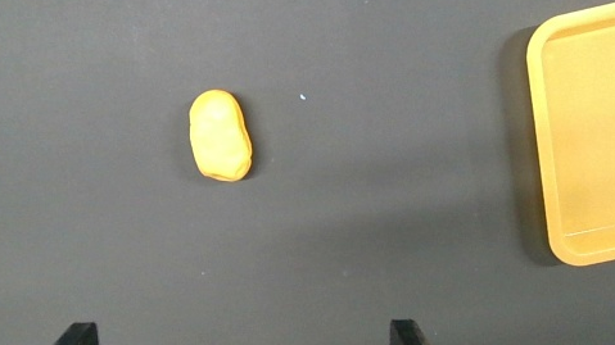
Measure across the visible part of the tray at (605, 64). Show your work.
True span ≈ 26.4 cm
Opposite edges: (606, 5), (606, 260)
Span in pixels = 260 − 5 = 255 px
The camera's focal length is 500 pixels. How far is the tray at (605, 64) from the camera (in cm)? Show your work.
Distance = focal length × true span ÷ span in pixels = 500 × 26.4 ÷ 255 = 51.8 cm
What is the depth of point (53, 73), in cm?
51.4
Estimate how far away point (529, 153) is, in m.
0.527
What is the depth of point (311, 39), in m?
0.506
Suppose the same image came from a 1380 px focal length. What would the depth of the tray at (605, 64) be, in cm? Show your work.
Distance = focal length × true span ÷ span in pixels = 1380 × 26.4 ÷ 255 = 142.9 cm
